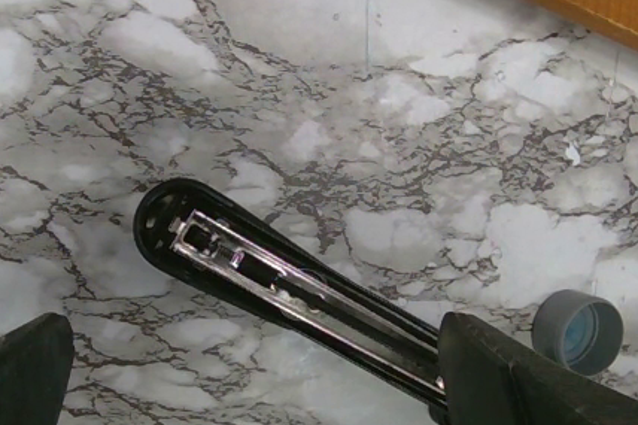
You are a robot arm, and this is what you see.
With 5 in more along my pointing direction, would I still be short of the grey bottle cap seen at (x=579, y=327)? (yes/no) -> no
Looking down from my wrist, is the grey bottle cap seen at (x=579, y=327) off to my left? (yes/no) -> no
Would you need to slide right to line up with the silver channel seen at (x=224, y=260)? (yes/no) -> no
